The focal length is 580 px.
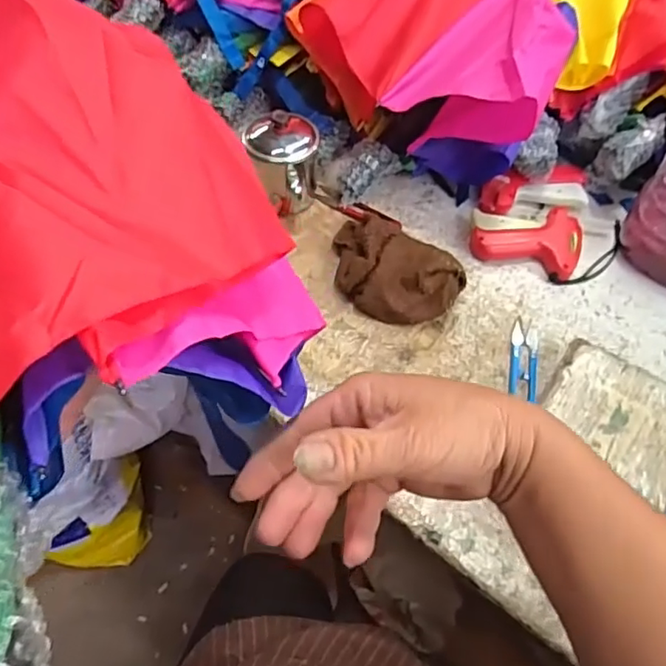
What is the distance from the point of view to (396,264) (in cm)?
58.6

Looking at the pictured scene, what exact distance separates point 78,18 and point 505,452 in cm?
27.1

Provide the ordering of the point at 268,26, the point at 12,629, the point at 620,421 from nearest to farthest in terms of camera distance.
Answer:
1. the point at 12,629
2. the point at 620,421
3. the point at 268,26

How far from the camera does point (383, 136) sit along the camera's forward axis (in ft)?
2.355

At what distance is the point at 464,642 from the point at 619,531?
0.879 meters

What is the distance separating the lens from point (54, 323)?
0.632ft

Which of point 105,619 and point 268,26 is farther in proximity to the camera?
point 105,619

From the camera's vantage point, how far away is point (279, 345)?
0.286 m

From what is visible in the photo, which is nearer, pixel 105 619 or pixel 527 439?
pixel 527 439

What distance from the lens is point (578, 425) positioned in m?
0.490

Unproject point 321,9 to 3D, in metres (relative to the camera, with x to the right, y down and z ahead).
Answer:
(-0.012, -0.352, 0.631)

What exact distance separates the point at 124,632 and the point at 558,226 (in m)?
1.085

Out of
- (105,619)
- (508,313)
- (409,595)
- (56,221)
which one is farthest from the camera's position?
(105,619)

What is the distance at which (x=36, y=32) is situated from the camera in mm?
245

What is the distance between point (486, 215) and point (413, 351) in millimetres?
205

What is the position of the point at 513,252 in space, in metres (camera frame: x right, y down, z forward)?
(0.202, -0.090, 0.648)

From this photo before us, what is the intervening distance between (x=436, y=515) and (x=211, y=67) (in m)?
0.587

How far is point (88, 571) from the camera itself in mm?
1183

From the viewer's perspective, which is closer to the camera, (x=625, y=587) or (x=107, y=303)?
(x=107, y=303)

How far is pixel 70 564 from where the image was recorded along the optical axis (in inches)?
45.84

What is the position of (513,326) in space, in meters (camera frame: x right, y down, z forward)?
(0.188, -0.007, 0.603)

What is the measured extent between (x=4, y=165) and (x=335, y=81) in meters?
0.535

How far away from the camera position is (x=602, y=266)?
66.1 centimetres
